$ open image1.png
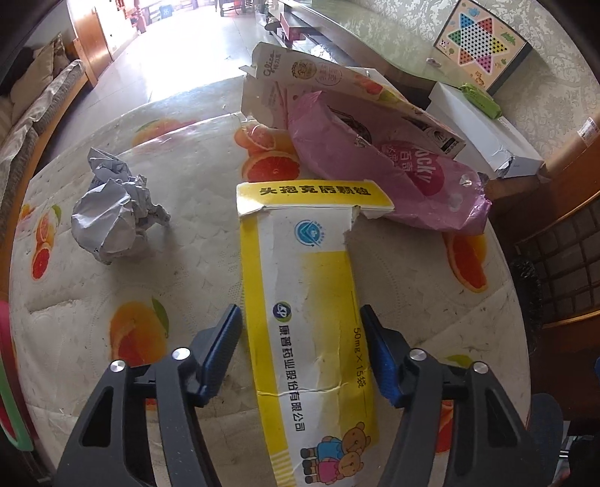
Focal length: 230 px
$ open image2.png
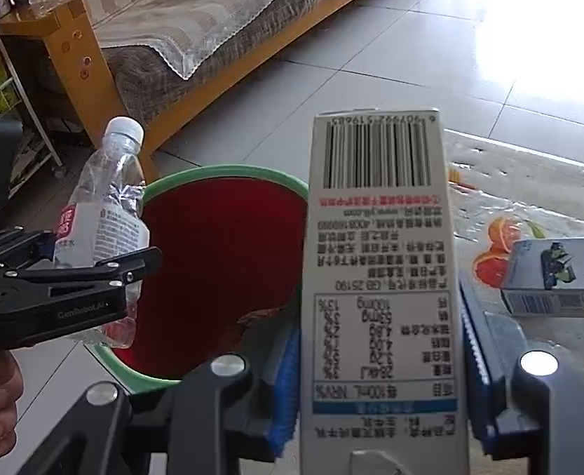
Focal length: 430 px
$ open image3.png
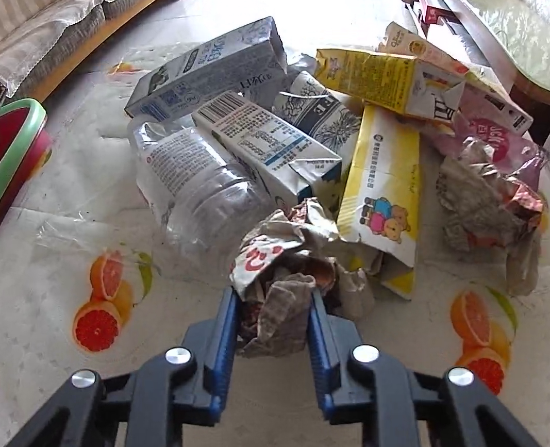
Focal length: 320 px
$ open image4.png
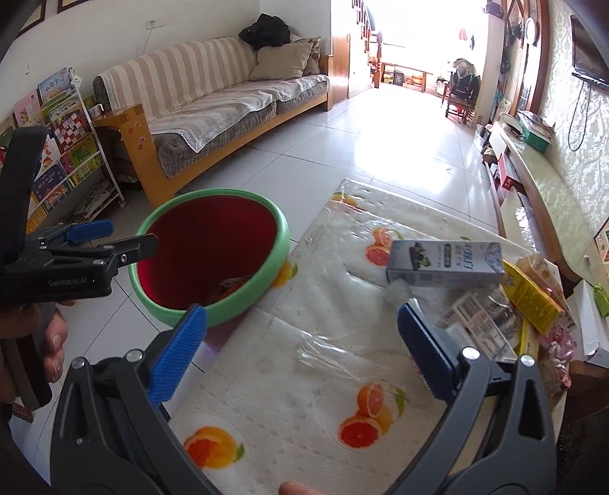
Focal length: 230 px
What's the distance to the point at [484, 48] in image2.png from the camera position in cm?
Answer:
134.2 cm
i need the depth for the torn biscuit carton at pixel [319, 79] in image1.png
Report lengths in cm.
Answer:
10.8 cm
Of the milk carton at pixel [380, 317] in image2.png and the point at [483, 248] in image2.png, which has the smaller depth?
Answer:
The milk carton at pixel [380, 317] in image2.png
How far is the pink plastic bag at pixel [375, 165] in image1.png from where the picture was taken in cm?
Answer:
12.2 cm
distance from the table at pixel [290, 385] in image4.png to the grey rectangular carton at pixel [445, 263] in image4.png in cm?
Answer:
21.5 cm
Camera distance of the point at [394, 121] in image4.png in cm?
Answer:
193.0 cm
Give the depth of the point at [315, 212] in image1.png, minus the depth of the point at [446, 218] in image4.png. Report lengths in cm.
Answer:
-27.8 cm
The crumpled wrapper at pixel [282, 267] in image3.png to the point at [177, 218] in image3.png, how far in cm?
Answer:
7.3 cm
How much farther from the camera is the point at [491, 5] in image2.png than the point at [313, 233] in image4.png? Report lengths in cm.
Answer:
123.7 cm
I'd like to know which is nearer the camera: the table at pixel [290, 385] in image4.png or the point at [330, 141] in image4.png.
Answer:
The table at pixel [290, 385] in image4.png
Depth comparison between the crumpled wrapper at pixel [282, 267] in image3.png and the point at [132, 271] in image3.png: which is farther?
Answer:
The point at [132, 271] in image3.png
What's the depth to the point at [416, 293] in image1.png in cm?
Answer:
13.1 cm
